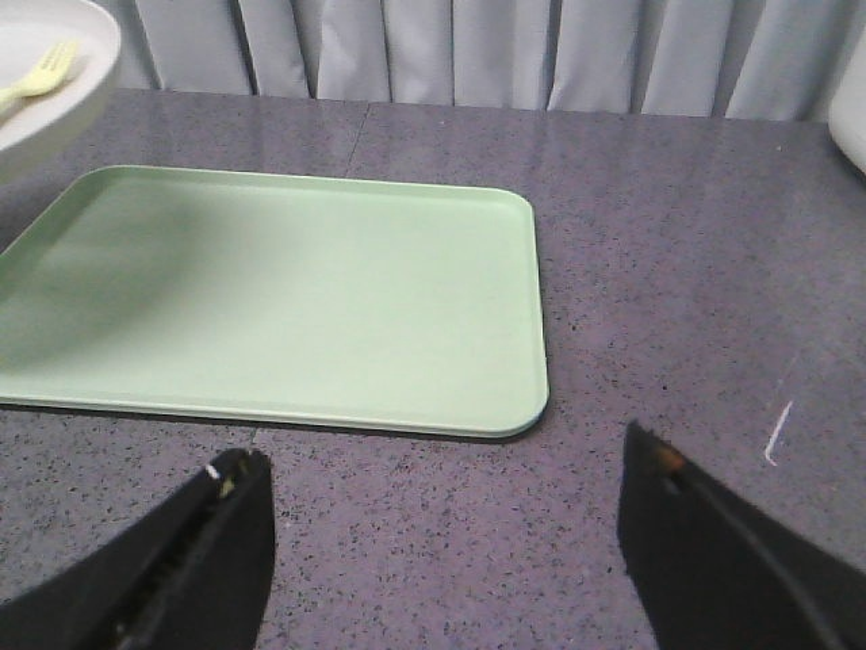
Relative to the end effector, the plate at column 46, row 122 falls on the left.
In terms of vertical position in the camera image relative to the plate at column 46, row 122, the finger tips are further down.
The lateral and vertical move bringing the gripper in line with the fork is 0.229 metres left and 0.061 metres up.
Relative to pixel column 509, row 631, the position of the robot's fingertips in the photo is higher.
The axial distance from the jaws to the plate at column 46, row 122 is 0.253 metres.
